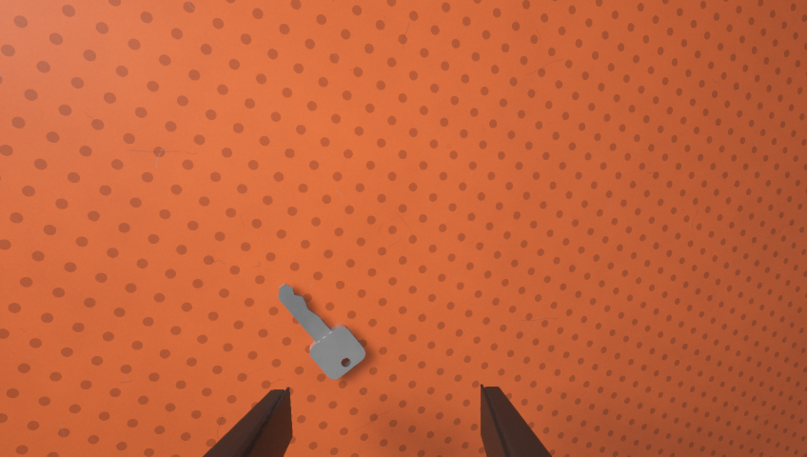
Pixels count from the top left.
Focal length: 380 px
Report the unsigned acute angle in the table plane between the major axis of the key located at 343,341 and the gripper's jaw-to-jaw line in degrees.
57 deg.
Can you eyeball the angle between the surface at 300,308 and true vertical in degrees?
89 deg.
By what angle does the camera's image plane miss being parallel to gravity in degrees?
74 deg.
